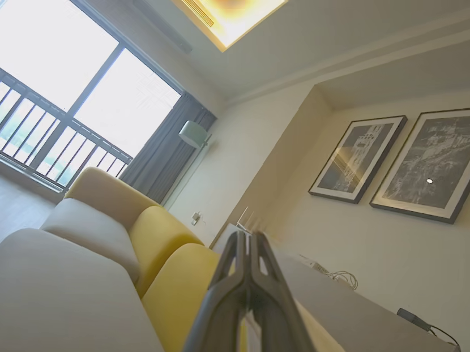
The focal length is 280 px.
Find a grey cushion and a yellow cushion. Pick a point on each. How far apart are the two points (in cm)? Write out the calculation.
Grey cushion: pixel (77, 222), depth ≈ 166.5 cm
Yellow cushion: pixel (161, 234), depth ≈ 178.9 cm
Offset in the image plane ≈ 47.9 cm
Depth offset = 178.9 - 166.5 = 12.4 cm
Distance = √(offset in the image plane² + depth offset²) = √(47.9² + 12.4²) = 49.5 cm
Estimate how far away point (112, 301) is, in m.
1.008
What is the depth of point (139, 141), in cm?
327.8
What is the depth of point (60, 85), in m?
2.886
